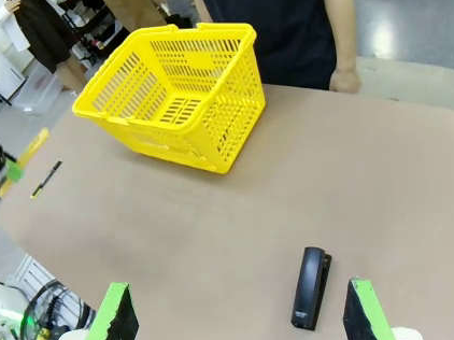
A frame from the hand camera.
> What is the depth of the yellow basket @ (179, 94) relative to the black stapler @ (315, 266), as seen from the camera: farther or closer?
farther
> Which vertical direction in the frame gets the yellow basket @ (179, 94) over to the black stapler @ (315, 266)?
down
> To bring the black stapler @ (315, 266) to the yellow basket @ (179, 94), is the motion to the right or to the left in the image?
left
